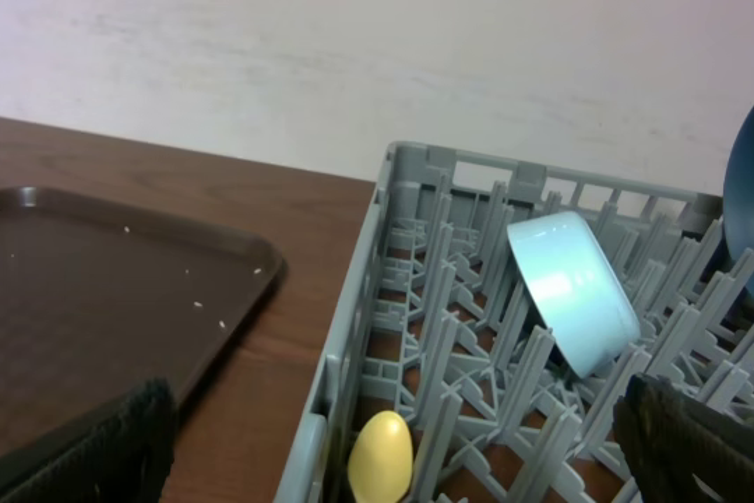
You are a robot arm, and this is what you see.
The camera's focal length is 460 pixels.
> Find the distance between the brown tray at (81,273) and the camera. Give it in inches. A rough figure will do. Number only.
14
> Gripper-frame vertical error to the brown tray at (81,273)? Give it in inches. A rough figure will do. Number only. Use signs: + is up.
-4
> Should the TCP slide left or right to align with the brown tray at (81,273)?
left
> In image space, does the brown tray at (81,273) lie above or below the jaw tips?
above
